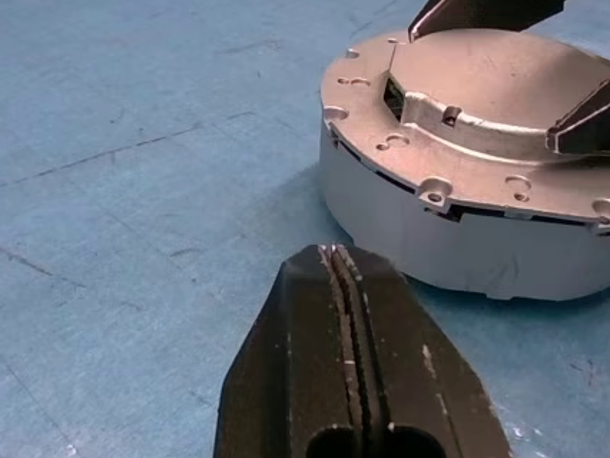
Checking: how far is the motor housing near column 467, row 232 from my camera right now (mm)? It's 125 mm away.
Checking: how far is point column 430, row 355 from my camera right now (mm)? It's 69 mm away.
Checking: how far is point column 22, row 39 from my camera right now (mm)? It's 250 mm away.
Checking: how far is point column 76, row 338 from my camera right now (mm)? It's 127 mm away.
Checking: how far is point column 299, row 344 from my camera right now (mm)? It's 69 mm away.
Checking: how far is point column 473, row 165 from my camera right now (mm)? It's 127 mm away.
